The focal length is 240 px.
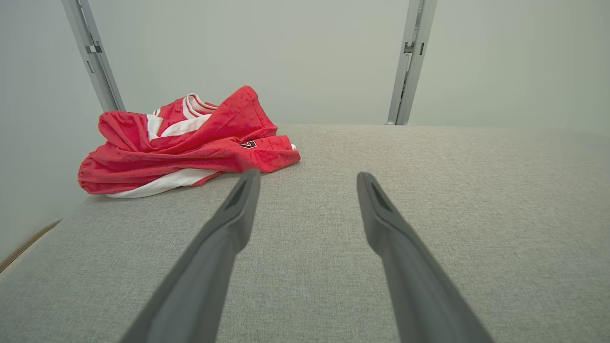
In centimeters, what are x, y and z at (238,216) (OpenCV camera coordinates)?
(-2.1, 1.5, 7.9)

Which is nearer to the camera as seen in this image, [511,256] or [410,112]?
[511,256]

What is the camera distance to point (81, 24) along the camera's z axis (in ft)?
2.262

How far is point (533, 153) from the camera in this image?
1.323ft

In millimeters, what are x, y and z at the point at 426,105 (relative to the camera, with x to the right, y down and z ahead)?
(423, -230, 830)

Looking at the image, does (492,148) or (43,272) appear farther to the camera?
(492,148)

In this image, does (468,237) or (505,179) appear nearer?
(468,237)

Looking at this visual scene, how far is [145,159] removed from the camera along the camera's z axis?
29.5 centimetres

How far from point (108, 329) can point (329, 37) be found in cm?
80.4

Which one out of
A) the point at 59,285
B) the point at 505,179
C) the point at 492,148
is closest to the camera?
the point at 59,285

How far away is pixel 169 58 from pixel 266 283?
2.754 ft

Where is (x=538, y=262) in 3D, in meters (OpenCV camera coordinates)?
(0.230, 0.090, 0.231)

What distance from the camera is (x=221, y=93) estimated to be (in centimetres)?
83.2

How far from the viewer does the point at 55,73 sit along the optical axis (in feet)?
1.856

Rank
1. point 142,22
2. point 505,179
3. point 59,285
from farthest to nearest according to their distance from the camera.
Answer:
point 142,22 → point 505,179 → point 59,285

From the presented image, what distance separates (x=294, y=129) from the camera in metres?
0.490

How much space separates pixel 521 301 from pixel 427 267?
22.8cm

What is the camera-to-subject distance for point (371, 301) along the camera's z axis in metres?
0.209

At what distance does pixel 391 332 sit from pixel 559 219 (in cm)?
25.5

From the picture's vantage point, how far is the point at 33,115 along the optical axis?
51.8 cm

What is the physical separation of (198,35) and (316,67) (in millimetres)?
385

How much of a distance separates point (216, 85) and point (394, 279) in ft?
2.888

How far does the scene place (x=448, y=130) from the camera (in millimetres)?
494
